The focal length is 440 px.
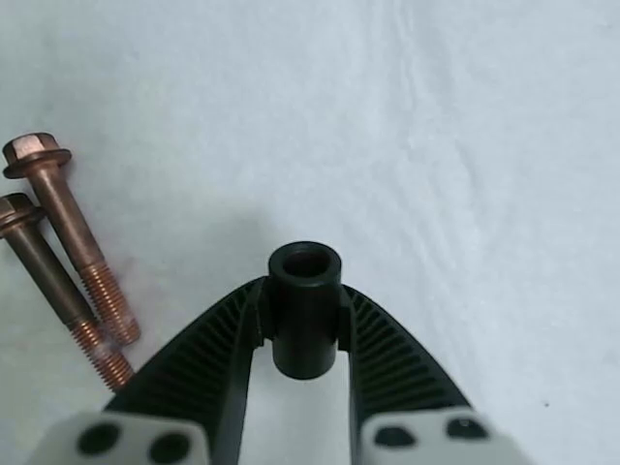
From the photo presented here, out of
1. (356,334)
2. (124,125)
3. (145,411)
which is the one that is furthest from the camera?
(124,125)

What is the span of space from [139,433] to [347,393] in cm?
9.4

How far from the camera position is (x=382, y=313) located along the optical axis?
0.376 ft

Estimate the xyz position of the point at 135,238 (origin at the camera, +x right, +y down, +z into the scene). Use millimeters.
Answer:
(-64, 2, 153)

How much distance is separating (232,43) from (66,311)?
10.6cm

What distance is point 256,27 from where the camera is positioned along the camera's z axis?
0.475 ft

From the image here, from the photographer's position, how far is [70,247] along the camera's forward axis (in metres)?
0.145

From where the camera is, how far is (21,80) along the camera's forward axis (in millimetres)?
153

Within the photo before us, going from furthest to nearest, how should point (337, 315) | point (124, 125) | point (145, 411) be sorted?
point (124, 125)
point (337, 315)
point (145, 411)

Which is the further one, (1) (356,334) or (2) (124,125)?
(2) (124,125)

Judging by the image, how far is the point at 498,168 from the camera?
0.141 metres

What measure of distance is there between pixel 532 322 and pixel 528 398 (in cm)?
2.6

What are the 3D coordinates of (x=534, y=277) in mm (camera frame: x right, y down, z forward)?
(70, 15, 142)

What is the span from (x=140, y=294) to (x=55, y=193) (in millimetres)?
43

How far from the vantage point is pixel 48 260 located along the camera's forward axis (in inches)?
5.76

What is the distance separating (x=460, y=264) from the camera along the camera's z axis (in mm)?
144

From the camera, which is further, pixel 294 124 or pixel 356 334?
pixel 294 124

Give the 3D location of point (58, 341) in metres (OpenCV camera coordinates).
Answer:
(-0.093, 0.039, 0.157)

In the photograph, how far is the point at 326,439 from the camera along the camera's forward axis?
15.2 centimetres

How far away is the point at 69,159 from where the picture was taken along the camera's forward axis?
0.148 meters

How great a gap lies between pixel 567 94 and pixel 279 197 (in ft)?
0.319

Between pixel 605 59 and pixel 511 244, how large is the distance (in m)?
0.064

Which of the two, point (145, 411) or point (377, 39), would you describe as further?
point (377, 39)
